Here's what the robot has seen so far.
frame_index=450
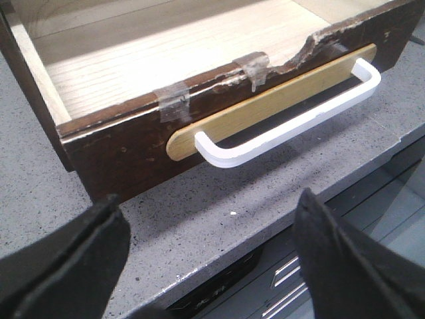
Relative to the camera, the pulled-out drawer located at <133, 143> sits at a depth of 195 millimetres.
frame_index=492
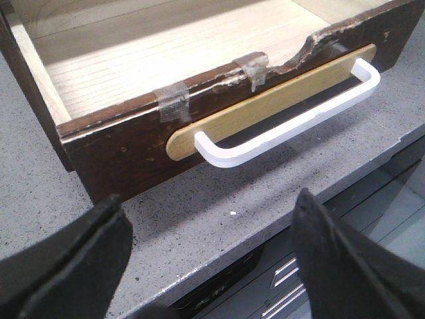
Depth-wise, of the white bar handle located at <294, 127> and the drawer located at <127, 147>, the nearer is the drawer.
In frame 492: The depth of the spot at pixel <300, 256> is 107 millimetres.
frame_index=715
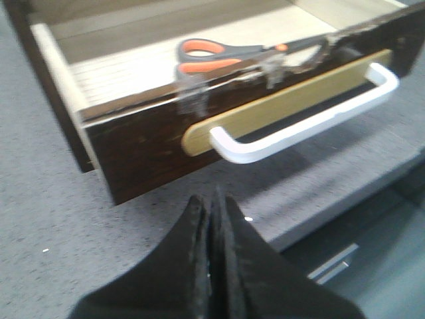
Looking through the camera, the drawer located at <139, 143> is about 196 millimetres away.
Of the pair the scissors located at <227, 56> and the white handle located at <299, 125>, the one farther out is the scissors.
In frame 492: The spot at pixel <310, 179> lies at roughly 374 millimetres from the camera.
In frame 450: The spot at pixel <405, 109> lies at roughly 444 millimetres from the camera.
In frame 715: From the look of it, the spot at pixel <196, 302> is 60 millimetres from the camera.
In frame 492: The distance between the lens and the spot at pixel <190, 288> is 327 millimetres.
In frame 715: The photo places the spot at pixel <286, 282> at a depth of 65 millimetres.
